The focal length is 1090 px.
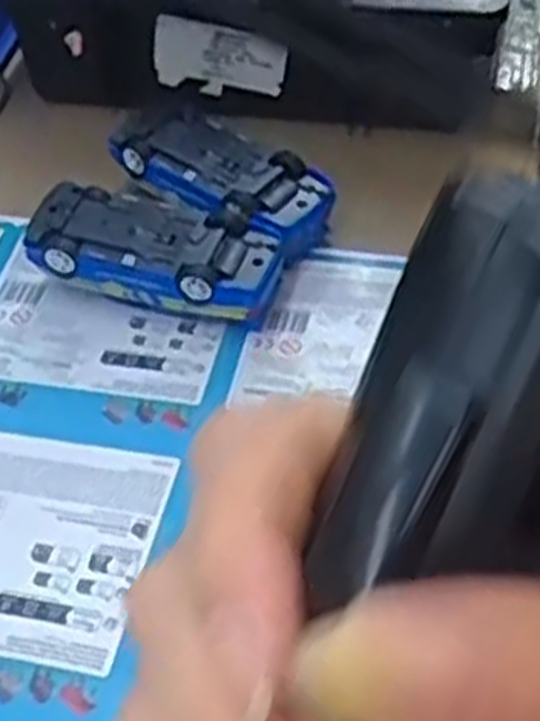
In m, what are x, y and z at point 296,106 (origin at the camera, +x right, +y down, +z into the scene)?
(0.017, -0.159, 0.683)

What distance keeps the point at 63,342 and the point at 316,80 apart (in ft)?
0.755

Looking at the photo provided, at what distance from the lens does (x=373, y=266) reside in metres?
0.582

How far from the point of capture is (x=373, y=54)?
24.84 inches

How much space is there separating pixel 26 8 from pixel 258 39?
0.145 meters

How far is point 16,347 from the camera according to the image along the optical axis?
56.8cm

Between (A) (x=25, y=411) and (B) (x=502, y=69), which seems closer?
(A) (x=25, y=411)

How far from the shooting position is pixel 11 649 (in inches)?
17.59

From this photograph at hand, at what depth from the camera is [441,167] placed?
70.6 centimetres

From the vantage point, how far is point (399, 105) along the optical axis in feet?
2.178

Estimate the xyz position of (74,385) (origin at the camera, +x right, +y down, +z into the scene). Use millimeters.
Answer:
(-98, 13, 545)

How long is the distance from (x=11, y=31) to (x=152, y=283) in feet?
0.835

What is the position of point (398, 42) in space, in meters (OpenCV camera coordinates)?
(0.072, -0.180, 0.616)

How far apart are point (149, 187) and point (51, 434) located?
16.5cm

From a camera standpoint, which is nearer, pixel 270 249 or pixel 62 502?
pixel 62 502

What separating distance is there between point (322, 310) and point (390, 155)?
17.7 cm

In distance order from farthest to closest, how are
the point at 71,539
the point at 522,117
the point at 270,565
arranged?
the point at 522,117, the point at 71,539, the point at 270,565

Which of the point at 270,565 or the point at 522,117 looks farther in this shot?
the point at 522,117

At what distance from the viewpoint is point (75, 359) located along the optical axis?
55.8cm

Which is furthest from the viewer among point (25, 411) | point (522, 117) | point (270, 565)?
point (522, 117)

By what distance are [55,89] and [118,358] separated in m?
0.250

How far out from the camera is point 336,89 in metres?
0.664

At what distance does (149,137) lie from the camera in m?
0.613
